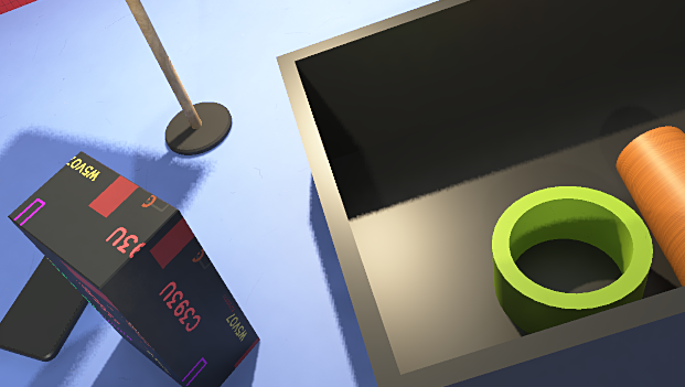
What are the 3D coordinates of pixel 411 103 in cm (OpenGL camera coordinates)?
(5.9, 7.8, -58.9)

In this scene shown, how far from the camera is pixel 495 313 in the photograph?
19.13 inches

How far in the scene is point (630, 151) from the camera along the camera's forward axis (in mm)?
489

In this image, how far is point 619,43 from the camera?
60.0 cm

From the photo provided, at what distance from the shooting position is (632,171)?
48.4 centimetres

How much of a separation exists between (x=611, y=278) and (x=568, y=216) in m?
0.052

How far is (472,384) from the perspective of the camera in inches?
13.50

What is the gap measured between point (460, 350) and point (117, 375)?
0.868 feet

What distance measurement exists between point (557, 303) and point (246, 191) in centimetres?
29.8

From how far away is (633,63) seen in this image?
2.013 feet

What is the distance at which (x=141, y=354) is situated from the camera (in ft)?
1.723

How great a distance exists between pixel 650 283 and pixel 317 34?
427mm

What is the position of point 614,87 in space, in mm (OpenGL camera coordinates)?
(233, 90, -600)

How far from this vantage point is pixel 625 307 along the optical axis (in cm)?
34.6

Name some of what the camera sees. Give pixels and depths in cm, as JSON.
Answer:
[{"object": "box", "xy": [139, 271], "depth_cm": 38.3}]
